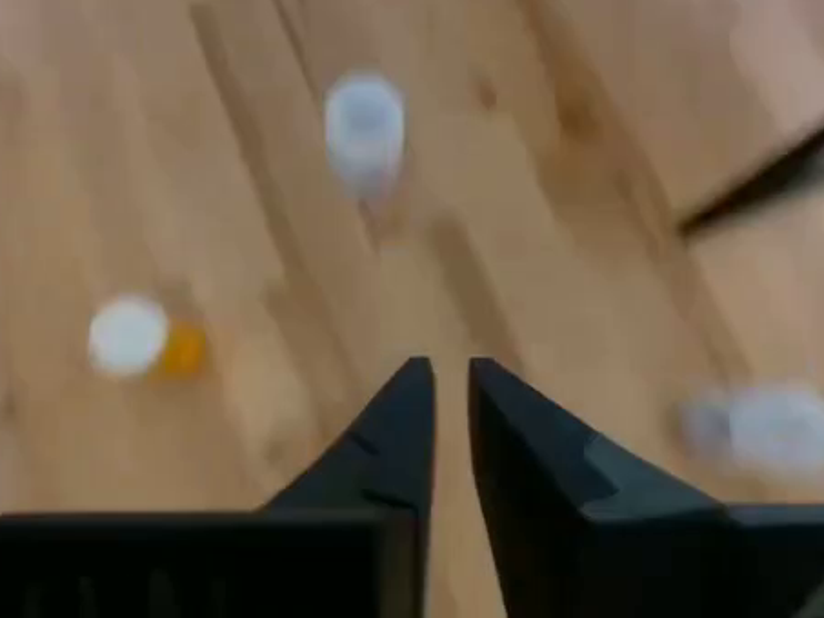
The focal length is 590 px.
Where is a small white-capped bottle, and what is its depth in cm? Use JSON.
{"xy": [763, 428], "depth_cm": 22.3}
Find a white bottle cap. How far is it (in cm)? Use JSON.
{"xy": [362, 104], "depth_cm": 23.3}
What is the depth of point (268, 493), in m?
0.258
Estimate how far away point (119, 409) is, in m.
0.263
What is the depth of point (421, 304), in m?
0.278
